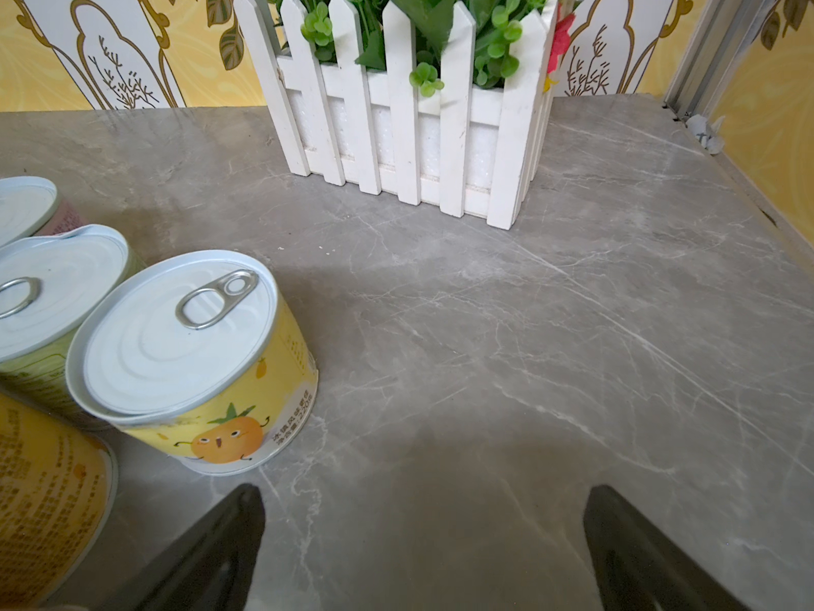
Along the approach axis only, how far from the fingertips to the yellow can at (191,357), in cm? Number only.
4.7
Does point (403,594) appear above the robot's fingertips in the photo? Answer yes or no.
no
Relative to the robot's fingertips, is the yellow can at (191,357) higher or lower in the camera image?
higher
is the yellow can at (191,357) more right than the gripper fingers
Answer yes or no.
no
